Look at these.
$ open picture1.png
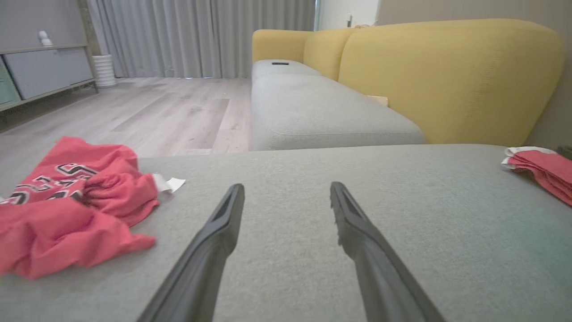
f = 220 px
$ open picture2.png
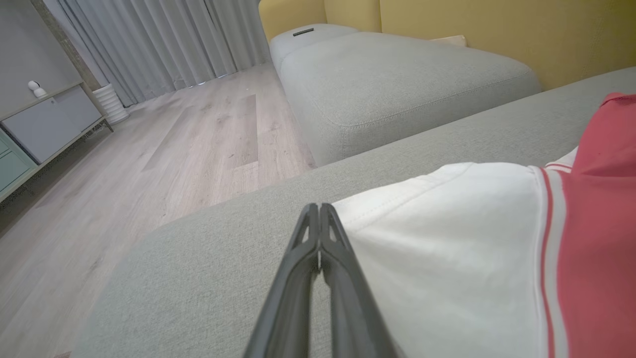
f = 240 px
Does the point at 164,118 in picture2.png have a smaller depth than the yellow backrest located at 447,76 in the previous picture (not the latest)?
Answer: no
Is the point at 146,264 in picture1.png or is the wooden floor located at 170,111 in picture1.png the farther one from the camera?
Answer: the wooden floor located at 170,111 in picture1.png
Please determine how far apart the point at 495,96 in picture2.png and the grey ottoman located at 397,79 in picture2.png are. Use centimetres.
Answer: 22.9 cm
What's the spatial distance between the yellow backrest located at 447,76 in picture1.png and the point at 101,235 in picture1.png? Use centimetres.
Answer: 93.4 cm
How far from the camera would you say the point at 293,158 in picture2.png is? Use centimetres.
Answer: 115.3 cm
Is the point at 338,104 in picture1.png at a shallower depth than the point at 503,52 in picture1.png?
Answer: no
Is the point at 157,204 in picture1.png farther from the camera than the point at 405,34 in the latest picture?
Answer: no
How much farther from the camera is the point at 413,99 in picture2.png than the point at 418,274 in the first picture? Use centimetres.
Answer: 33.4 cm
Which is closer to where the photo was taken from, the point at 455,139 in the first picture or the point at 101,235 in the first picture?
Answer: the point at 101,235 in the first picture
